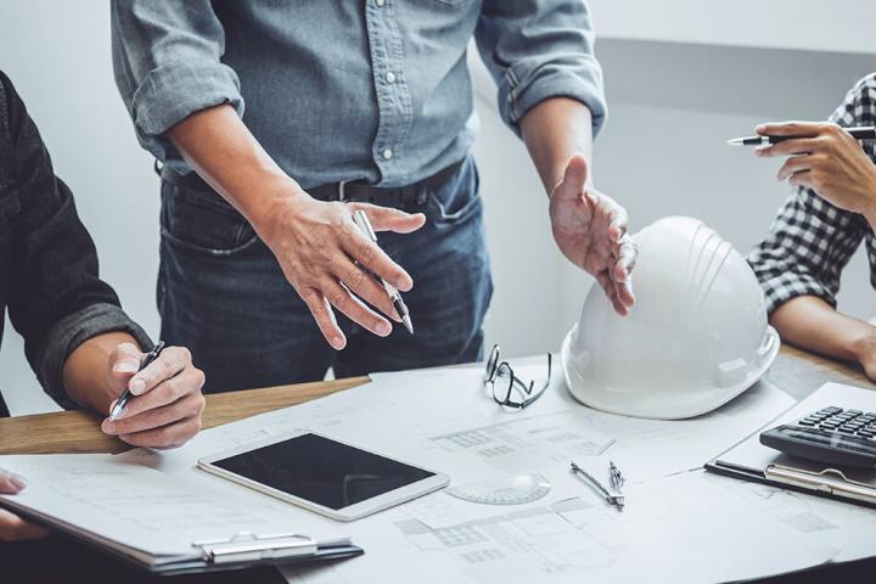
Question: Is the camera more than 10 ft away from the white hard hat? Write 1 for yes and 0 for no.
Answer: 0

Question: Is the camera more than 10 ft away from the white tablet? Write 1 for yes and 0 for no.
Answer: 0

Question: Is the camera more than 4.1 ft away from the silver pen @ (x=386, y=285)? Write 1 for yes and 0 for no.
Answer: 1

Question: Is the camera more than 9 ft away from the clipboard metal clip @ (x=256, y=548)? Write 1 for yes and 0 for no.
Answer: 0

